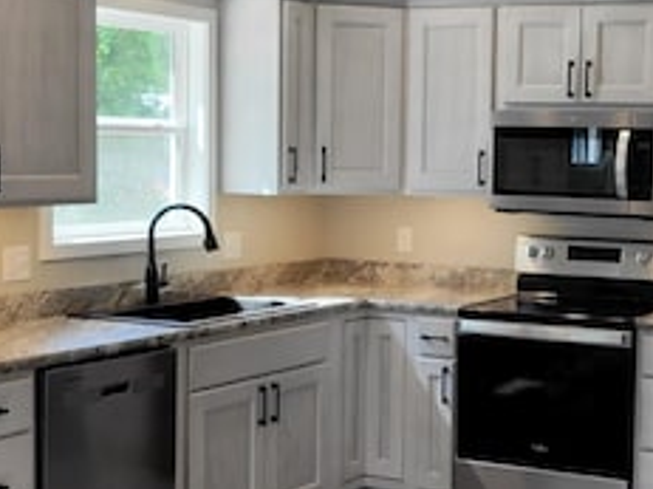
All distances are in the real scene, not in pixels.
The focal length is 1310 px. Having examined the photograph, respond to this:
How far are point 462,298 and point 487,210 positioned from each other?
50 cm

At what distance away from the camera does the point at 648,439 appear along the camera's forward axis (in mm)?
4564

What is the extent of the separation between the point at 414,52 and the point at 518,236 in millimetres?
883

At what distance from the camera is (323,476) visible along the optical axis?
4984mm

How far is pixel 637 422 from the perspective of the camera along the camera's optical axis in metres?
4.57

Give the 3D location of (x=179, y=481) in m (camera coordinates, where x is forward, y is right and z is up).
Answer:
(4.31, -0.46, -0.76)

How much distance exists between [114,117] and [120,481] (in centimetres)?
147

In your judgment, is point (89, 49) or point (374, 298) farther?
point (374, 298)

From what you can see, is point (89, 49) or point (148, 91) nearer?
point (89, 49)

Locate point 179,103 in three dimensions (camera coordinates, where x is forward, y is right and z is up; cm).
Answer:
(526, -56, 55)

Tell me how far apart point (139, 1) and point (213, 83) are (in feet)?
1.70

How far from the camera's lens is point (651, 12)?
15.6ft

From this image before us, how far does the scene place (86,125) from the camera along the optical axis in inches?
167

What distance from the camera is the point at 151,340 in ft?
13.6

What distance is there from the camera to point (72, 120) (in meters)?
4.20

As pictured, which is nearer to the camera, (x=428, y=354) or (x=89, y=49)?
(x=89, y=49)

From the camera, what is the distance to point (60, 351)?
3843mm

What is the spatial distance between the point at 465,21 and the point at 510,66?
0.27 metres

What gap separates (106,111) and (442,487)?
188cm

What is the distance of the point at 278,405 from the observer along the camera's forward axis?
4.73 meters

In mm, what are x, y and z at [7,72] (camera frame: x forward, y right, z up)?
(3996, -914, 501)
